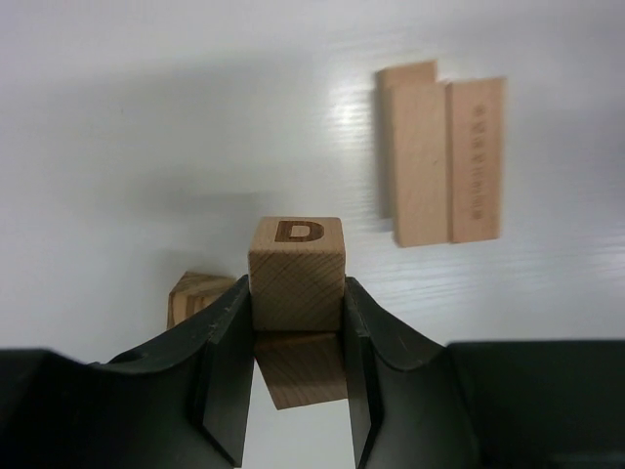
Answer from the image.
Let me know the depth of the spot at 266,303. Answer in millimeters. Answer: 122
Between the spot at 46,148 and the spot at 266,303, what's the distance? Answer in millimeters. Answer: 157
i need the depth for the spot at 384,68
Answer in millimeters. Answer: 183
From this vantage point, how far off is the spot at 46,148? Answer in millimeters. Answer: 194
Kindly provide the distance between the spot at 548,53 and the spot at 556,116. Answer in millimeters. Answer: 32
Estimate how far from the lens the spot at 556,116 is. Answer in millimeters. Answer: 198
